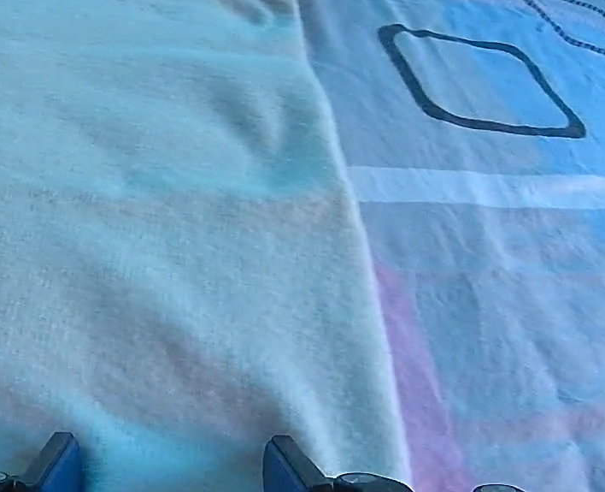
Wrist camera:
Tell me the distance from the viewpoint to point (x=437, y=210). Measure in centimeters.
~25.7 cm
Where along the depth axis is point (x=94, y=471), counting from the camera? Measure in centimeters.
~14.7 cm
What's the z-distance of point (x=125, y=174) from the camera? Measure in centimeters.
~23.0 cm
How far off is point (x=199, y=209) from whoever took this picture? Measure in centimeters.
~22.3 cm
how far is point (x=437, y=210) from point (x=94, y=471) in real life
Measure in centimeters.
~16.9 cm
